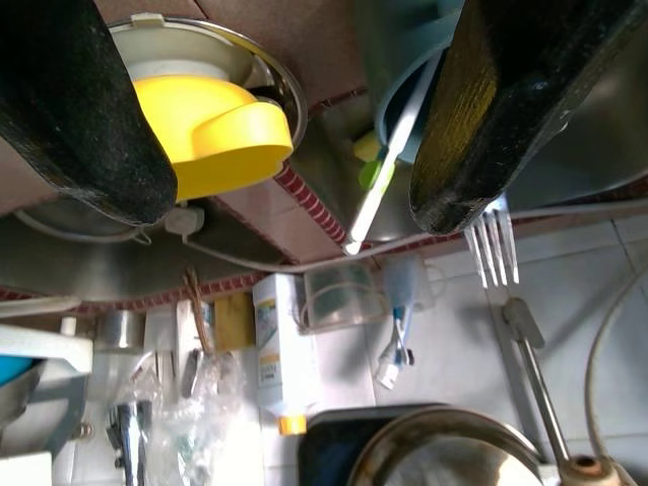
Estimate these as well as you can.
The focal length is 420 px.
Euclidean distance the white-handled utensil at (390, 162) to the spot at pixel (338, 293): 38.4cm
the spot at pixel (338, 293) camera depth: 56.1cm
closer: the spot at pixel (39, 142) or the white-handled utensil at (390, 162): The spot at pixel (39, 142)
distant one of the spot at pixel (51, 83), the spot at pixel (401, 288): The spot at pixel (401, 288)
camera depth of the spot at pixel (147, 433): 52.1cm
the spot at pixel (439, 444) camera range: 49.8cm
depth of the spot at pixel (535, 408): 53.7cm
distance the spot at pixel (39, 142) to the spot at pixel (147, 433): 56.0cm
